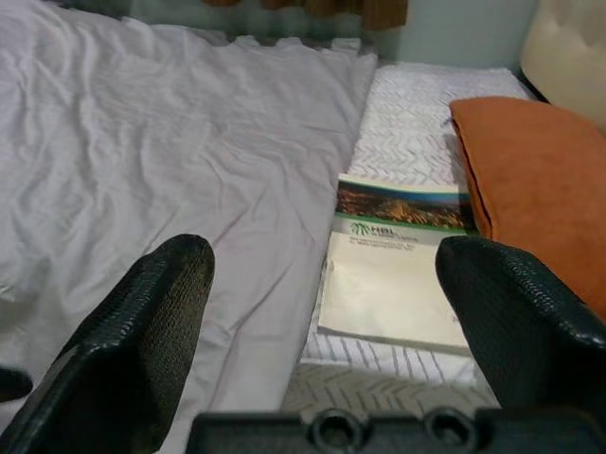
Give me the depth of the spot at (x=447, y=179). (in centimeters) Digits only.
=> 62.4
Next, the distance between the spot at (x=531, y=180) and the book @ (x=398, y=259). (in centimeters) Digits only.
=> 17.8
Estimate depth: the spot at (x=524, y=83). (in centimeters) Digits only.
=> 98.9
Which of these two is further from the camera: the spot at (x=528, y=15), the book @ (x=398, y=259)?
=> spot at (x=528, y=15)
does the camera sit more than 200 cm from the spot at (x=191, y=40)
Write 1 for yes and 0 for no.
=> 0
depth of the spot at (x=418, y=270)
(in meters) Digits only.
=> 0.465
